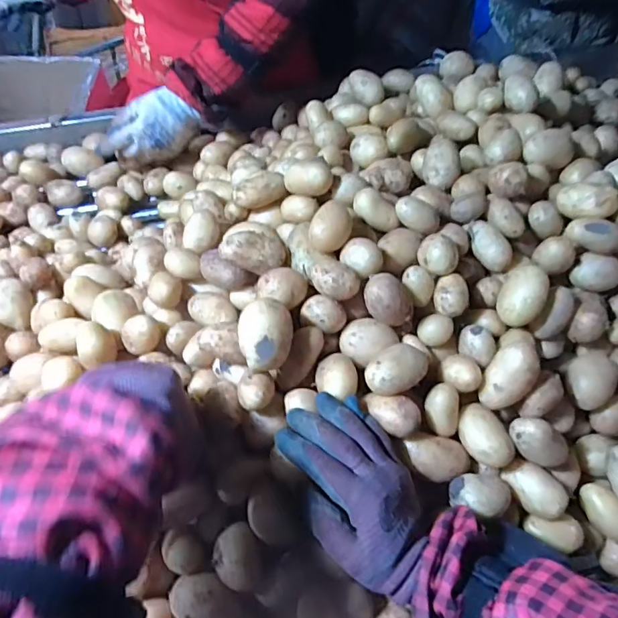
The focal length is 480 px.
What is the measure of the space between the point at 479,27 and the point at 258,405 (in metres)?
0.99

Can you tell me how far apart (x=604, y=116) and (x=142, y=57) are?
0.78 metres

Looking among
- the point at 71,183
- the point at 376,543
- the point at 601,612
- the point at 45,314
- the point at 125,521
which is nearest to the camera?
the point at 125,521

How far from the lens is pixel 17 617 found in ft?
0.71

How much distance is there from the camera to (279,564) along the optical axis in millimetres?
397

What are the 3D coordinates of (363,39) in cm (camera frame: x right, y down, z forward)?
(28.6, -141.2, 253.1)

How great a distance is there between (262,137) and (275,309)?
46.5 cm

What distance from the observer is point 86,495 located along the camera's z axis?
10.12 inches

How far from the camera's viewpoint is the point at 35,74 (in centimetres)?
97.5

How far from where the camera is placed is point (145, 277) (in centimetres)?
54.0

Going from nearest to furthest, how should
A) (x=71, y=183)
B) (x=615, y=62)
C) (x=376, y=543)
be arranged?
(x=376, y=543) < (x=71, y=183) < (x=615, y=62)

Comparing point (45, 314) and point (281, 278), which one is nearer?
point (281, 278)

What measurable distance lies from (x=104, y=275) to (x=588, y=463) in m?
0.57

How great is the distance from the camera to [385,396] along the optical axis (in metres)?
0.43

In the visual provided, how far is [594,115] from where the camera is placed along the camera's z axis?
798 mm

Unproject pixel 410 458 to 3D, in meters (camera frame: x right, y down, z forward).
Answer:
(0.092, 0.135, 0.436)

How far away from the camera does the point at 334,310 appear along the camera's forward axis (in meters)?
0.46

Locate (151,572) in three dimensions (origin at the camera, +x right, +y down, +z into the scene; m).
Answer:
(-0.130, 0.218, 0.399)

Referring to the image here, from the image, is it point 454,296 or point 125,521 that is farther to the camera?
point 454,296

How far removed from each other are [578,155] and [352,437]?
0.44 m

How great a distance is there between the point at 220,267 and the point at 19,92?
2.728 ft

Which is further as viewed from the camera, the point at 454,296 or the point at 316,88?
the point at 316,88

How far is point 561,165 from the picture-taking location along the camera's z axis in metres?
0.56
